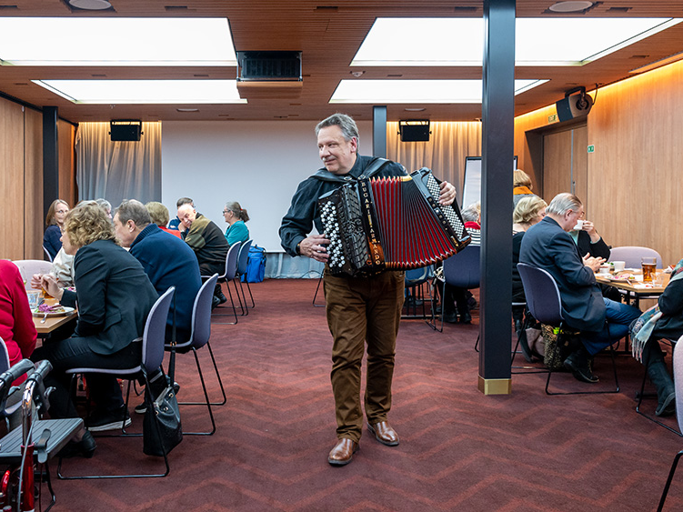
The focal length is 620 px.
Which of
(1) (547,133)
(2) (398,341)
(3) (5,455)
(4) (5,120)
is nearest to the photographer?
(3) (5,455)

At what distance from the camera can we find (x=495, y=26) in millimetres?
4060

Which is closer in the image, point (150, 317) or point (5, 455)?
point (5, 455)

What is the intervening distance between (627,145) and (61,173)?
899cm

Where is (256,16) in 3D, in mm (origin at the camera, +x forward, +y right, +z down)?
(5126, -711, -1985)

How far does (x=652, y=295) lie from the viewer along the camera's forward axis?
13.8ft

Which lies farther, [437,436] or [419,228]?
[437,436]

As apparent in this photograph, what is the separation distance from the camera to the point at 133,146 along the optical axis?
1145 centimetres

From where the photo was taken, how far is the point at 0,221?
8.12 m

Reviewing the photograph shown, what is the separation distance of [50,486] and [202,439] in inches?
38.7

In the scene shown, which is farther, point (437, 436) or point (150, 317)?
point (437, 436)

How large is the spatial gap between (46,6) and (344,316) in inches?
146

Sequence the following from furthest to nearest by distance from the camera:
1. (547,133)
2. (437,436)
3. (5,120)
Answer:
(547,133) > (5,120) > (437,436)

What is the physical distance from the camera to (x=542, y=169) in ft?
35.2

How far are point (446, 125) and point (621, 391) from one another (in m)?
8.43

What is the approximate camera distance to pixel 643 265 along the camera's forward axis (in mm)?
4363

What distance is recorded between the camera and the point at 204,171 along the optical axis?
11.1 meters

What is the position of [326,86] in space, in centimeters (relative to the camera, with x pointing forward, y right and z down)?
(804, -19, -219)

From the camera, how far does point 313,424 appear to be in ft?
11.6

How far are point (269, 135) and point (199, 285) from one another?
312 inches

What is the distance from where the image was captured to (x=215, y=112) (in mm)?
9996

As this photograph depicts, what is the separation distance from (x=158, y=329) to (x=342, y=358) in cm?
88

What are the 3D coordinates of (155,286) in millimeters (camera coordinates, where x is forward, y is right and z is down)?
(3622, -1102, 177)
